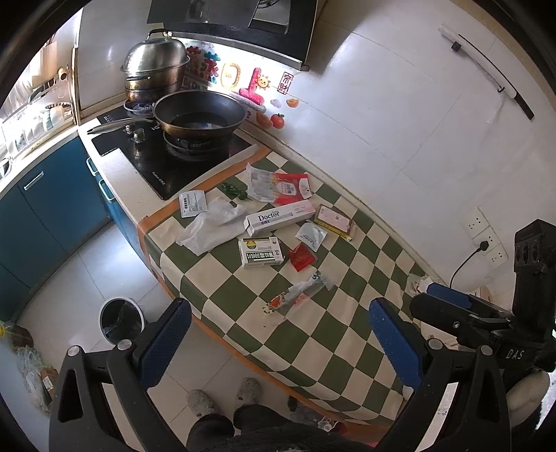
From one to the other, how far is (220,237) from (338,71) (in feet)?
1.927

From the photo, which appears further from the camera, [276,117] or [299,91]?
[276,117]

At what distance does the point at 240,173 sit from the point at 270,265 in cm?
31.1

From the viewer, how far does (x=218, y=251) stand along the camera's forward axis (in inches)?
19.03

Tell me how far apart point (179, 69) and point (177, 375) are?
4.693 feet

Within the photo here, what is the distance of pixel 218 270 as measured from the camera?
1.511 feet

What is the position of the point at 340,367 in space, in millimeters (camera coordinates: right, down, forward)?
(141, 316, 422)

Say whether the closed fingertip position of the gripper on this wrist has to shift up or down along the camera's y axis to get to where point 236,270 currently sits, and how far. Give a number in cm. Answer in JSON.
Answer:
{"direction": "down", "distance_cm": 4.9}

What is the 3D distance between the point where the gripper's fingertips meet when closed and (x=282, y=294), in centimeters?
36.1

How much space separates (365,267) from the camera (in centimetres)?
61.7

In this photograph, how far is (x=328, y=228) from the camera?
0.640 meters

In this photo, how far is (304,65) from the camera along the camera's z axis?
0.469 meters

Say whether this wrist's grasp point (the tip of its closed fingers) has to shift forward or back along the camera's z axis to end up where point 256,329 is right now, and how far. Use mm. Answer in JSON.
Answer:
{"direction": "forward", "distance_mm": 287}

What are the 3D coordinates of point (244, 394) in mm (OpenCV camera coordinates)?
(-190, 844, 881)

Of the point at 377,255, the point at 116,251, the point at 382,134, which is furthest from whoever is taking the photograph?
the point at 116,251

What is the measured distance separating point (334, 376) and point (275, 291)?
25.2 centimetres

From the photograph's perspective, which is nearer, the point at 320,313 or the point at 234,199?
the point at 320,313

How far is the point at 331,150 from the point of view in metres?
0.671

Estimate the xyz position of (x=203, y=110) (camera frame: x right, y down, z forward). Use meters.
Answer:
(-0.285, -0.459, 0.659)

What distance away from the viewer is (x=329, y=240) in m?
0.620

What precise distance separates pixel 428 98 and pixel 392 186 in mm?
317

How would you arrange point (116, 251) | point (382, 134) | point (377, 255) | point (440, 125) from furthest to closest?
point (116, 251)
point (377, 255)
point (382, 134)
point (440, 125)

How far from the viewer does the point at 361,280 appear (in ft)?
1.924

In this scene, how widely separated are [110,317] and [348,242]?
1083mm

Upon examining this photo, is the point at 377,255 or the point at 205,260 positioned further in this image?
the point at 377,255

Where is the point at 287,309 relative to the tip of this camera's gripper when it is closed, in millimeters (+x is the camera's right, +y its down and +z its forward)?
(16, 138, 335)

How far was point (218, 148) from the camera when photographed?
0.643 meters
